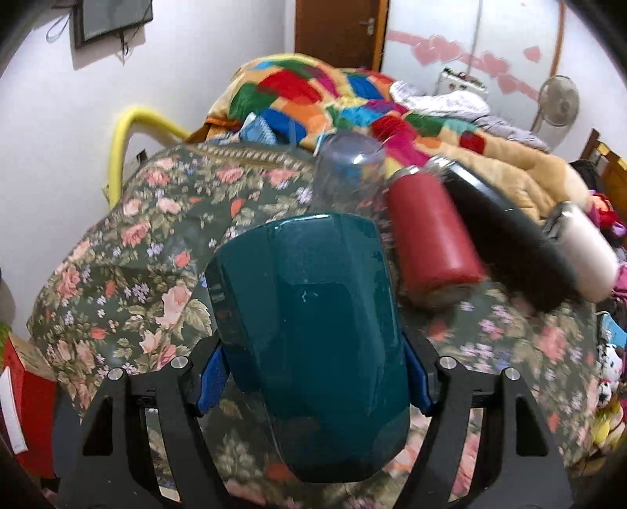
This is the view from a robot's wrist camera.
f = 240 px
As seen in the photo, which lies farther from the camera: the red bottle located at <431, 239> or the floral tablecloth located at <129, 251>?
the floral tablecloth
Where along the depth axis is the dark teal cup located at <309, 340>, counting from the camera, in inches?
2.8 inches
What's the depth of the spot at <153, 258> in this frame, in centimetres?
23.4 centimetres
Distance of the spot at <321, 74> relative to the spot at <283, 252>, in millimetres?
794 millimetres
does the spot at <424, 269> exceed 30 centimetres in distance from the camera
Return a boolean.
false
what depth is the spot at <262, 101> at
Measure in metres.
0.508 metres
